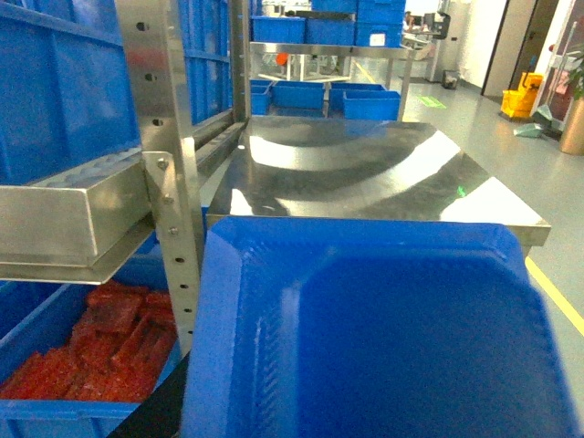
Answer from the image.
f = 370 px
camera-nearest of pixel (47, 172) and pixel (22, 344)	pixel (47, 172)
camera depth of pixel (91, 273) (centimeters)	38.4
estimated 3D distance, pixel (110, 108) to pixel (91, 273) (centimeters)	28.7
pixel (40, 369) depth value (centimeters)	71.8
pixel (95, 316) distance from lens (centimeters)	90.7
farther from viewpoint pixel (98, 203) vs pixel (110, 108)	pixel (110, 108)
